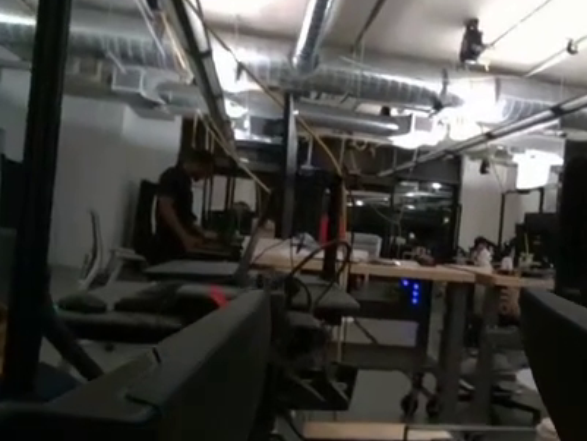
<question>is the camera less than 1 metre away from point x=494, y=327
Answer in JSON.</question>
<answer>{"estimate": false}</answer>
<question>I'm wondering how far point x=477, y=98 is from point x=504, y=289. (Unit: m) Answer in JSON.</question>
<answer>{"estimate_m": 2.81}</answer>
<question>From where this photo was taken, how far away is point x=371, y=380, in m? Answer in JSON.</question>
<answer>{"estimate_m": 3.56}</answer>
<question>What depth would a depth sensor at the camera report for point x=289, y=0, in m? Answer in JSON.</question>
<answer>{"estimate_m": 3.87}</answer>
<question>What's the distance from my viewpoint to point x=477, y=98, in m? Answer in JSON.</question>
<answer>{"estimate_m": 4.75}</answer>
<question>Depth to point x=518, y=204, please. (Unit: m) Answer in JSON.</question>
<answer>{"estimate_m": 5.06}</answer>
